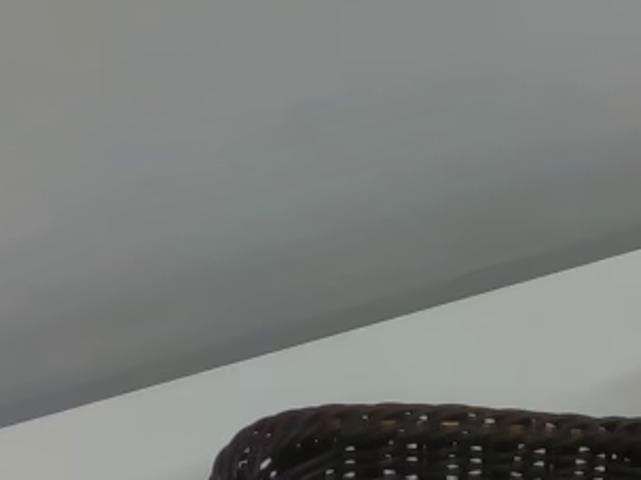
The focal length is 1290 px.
Query: what depth is the spot at x=411, y=77 at
Result: Approx. 74.6 cm.
Query: what depth is the spot at x=350, y=115 at
Result: Approx. 75.0 cm.
Query: what depth is the spot at x=218, y=100 at
Result: Approx. 71.6 cm.
Query: what depth is the spot at x=428, y=9 at
Result: Approx. 71.8 cm.
